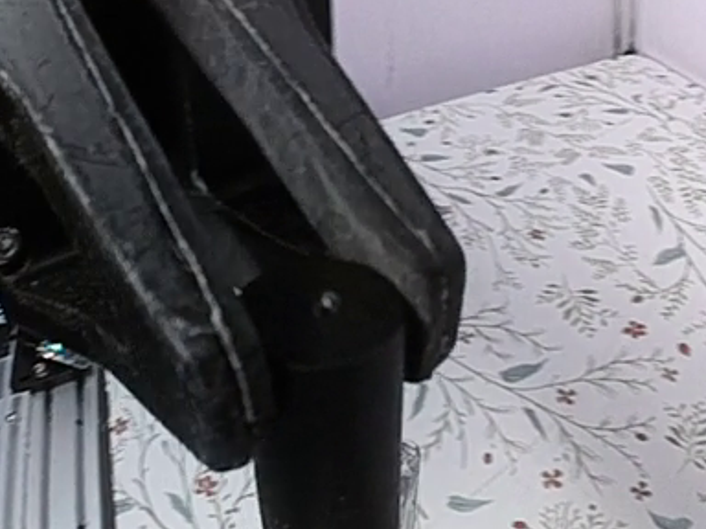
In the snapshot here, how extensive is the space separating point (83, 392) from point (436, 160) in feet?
1.302

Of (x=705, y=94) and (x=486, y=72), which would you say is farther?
(x=486, y=72)

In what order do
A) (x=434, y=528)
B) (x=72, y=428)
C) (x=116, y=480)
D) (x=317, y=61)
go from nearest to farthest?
(x=317, y=61), (x=434, y=528), (x=116, y=480), (x=72, y=428)

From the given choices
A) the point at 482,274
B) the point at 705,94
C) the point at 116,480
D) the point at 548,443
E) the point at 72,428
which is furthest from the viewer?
the point at 705,94

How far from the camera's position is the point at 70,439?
0.420 m

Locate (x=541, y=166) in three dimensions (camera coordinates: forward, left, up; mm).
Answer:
(586, -184, 95)

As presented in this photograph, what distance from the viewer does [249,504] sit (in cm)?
36.5

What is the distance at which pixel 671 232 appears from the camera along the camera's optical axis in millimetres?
483

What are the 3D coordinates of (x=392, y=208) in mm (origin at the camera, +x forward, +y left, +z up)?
(52, -3, 5)

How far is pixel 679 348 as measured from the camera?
39.6 cm

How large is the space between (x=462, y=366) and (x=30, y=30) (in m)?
0.392

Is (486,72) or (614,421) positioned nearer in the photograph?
(614,421)

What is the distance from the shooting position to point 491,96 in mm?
709

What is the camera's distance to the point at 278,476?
5.9 centimetres

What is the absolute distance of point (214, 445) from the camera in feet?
0.157

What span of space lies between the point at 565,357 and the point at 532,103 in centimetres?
37.4

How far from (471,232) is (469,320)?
10.2 cm

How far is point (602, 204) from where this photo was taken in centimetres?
52.6

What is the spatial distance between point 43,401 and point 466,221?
0.388m

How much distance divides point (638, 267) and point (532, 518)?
9.11 inches

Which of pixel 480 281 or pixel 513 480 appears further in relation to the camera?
pixel 480 281

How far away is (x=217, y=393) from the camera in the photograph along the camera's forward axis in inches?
1.74

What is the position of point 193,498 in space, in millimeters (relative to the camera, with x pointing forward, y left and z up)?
(372, 101, -150)
